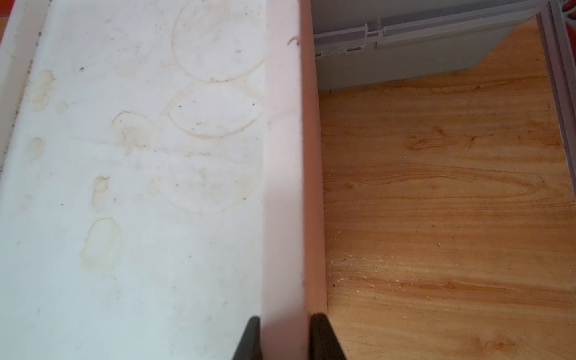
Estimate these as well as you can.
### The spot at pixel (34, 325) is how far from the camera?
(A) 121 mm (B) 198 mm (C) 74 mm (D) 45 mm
(A) 121 mm

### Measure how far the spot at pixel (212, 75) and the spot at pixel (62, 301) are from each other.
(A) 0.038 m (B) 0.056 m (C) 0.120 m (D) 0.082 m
(C) 0.120 m

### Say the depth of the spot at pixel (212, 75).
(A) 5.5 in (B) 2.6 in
(A) 5.5 in

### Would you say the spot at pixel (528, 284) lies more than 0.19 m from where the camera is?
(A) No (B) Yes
(B) Yes

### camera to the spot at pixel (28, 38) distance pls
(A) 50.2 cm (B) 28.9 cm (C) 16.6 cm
(C) 16.6 cm

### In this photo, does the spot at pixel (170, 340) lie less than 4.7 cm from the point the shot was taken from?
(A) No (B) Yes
(A) No

